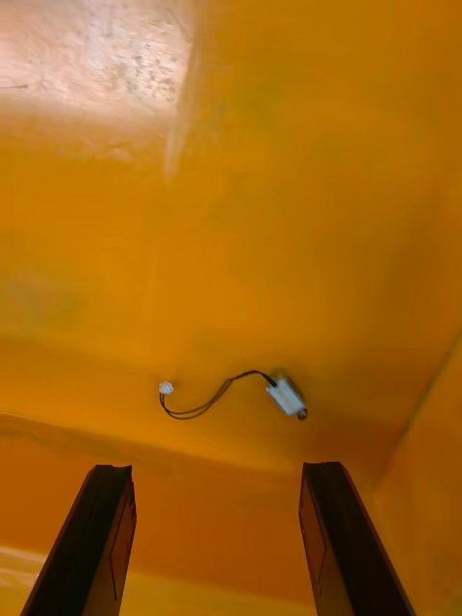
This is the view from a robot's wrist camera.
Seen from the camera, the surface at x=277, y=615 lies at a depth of 0.17 m.
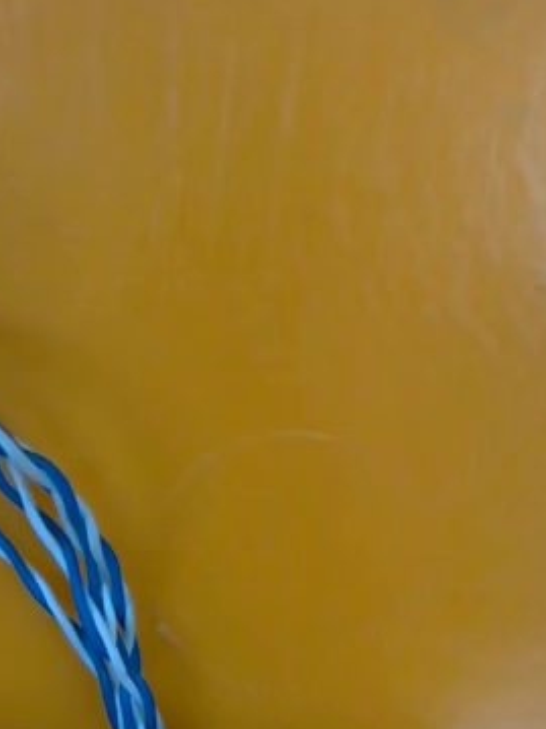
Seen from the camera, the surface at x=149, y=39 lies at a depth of 0.08 m.
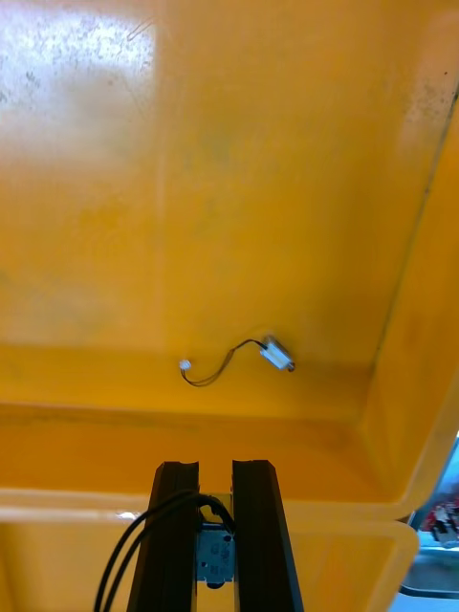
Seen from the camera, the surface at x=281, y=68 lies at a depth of 0.19 m.
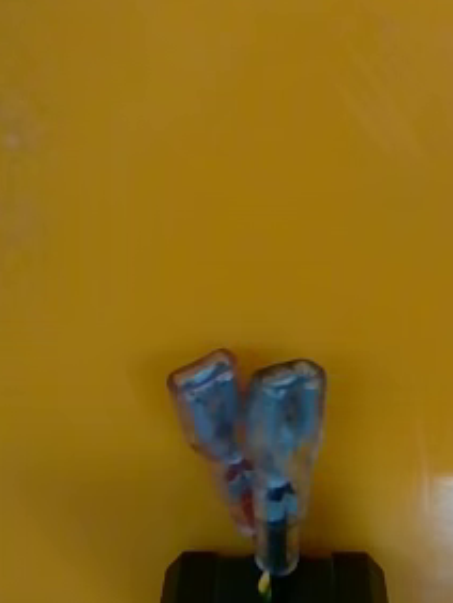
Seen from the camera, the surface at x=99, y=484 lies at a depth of 0.10 m.
